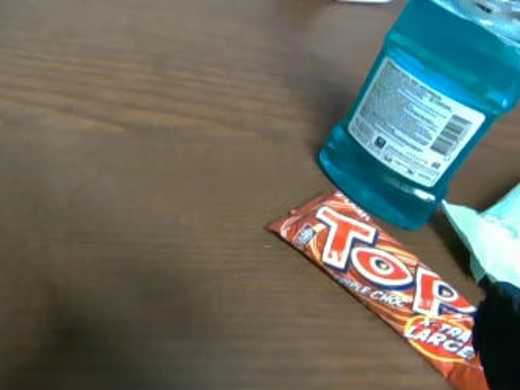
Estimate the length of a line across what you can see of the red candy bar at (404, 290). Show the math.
True size ≈ 3.5 cm
Edge pixels: (381, 318), (425, 267)
Size in pixels = sqrt((425 - 381)^2 + (318 - 267)^2) = 67 px
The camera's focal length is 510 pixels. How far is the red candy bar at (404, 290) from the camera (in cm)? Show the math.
Distance from the camera = focal length * true size / size in pixels = 510 * 3.5 / 67 = 26.6 cm
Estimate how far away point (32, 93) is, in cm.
32.1
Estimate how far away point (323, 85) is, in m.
0.396
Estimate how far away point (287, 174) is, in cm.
31.9
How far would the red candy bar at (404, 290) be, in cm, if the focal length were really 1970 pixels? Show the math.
Distance from the camera = focal length * true size / size in pixels = 1970 * 3.5 / 67 = 102.9 cm
